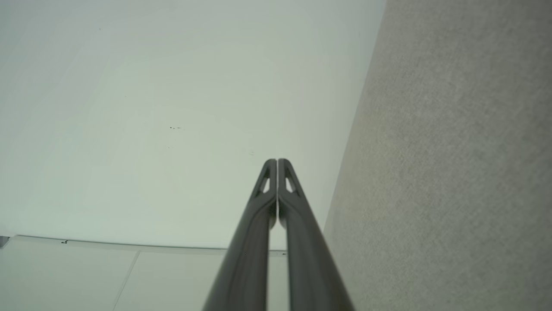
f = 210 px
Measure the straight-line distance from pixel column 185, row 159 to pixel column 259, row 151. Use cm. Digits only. 27.4
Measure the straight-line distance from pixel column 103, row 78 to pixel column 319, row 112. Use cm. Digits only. 65.3
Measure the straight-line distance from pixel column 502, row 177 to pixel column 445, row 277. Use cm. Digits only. 9.7
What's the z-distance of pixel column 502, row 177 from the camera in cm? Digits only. 12.6
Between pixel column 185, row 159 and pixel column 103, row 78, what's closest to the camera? pixel column 103, row 78
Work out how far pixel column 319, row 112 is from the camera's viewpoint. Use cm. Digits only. 63.0
